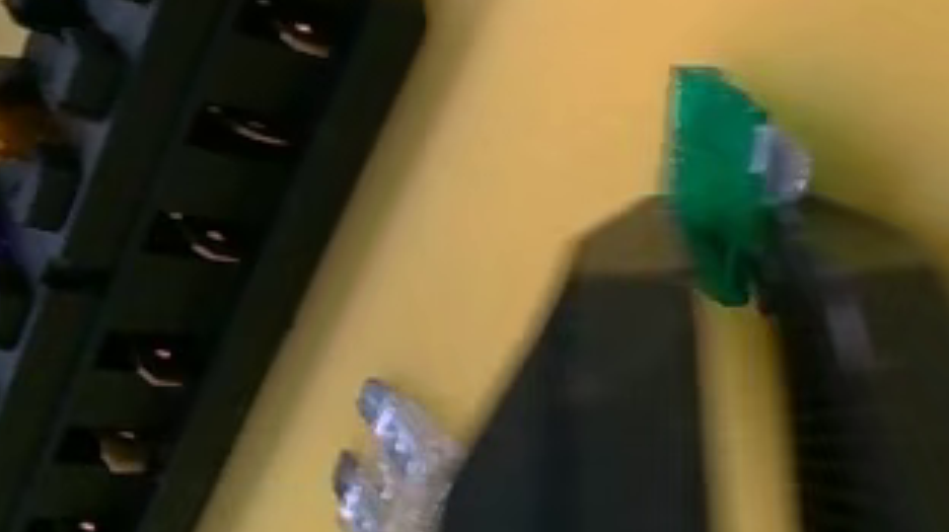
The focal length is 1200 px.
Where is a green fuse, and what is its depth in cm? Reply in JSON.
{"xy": [707, 180], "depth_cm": 9.7}
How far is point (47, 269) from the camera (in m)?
0.138
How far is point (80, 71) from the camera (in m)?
0.129
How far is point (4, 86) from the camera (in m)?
0.146
